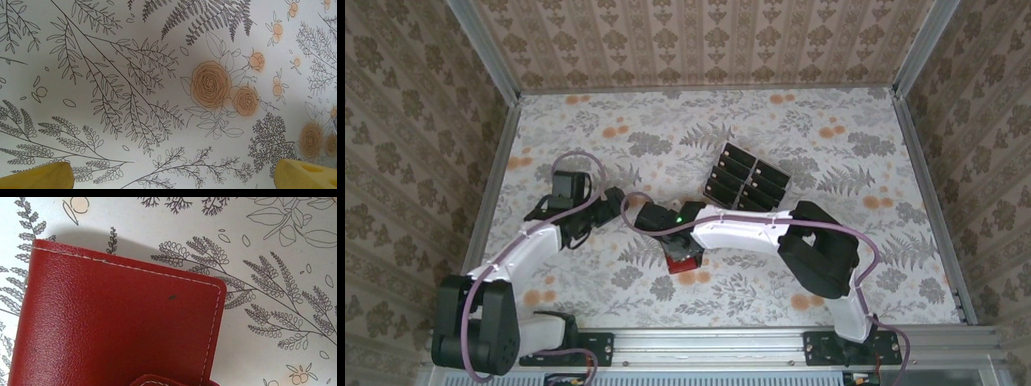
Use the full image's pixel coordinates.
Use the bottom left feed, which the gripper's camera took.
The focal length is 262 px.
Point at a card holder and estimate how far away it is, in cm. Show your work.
Pixel: (107, 320)
Edge pixels: (14, 344), (210, 380)
Size in the image = √((210 - 14)² + (380 - 344)²) = 199 px
Physical size ≈ 7.2 cm
Distance from the camera = focal length × physical size / size in the image = 262 × 7.2 / 199 = 9.5 cm
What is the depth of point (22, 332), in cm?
8.8
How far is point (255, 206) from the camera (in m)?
0.12
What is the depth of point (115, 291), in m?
0.09
